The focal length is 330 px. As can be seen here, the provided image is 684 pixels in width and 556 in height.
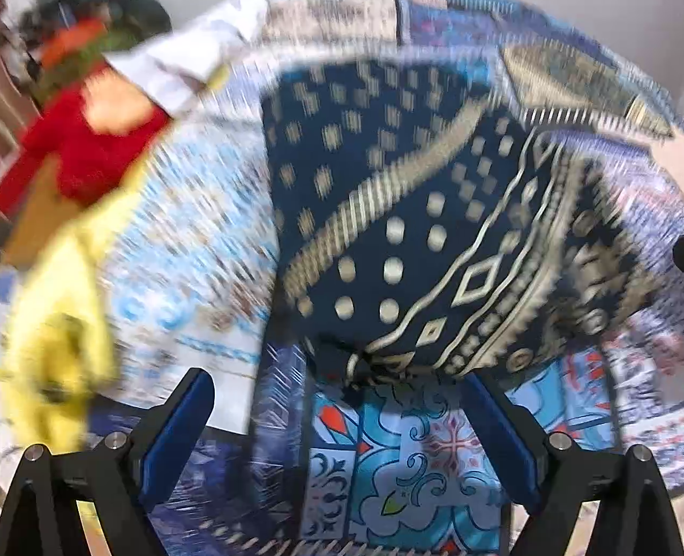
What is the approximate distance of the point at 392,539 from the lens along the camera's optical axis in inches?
5.18

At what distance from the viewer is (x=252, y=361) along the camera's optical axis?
0.602 feet

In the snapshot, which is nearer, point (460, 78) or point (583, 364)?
point (583, 364)

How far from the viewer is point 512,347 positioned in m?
0.14

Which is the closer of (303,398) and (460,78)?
(303,398)

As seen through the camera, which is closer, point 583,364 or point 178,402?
point 178,402

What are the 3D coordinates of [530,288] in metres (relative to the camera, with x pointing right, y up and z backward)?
(0.089, -0.005, -0.138)

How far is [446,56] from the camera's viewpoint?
31.4 centimetres

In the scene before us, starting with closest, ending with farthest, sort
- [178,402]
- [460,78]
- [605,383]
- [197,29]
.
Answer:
[178,402]
[605,383]
[460,78]
[197,29]

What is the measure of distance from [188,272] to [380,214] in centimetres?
11.8

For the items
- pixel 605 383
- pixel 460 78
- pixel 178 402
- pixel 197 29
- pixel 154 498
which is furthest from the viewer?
pixel 197 29

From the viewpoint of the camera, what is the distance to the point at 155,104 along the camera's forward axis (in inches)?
13.62

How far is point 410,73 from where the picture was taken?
0.23 m

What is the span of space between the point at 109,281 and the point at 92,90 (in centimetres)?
38.8

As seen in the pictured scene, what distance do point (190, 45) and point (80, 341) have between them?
0.52 meters

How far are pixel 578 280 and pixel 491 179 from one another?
7.8 cm

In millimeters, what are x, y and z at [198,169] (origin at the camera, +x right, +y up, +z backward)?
(-108, 83, -224)

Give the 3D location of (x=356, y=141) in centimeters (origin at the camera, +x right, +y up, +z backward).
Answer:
(0.9, 8.1, -18.4)

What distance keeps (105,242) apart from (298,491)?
188 millimetres

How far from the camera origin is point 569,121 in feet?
0.82

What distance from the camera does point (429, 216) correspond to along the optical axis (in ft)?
0.52

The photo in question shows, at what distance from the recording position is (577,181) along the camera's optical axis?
0.16 meters

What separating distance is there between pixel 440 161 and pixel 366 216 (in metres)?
0.07
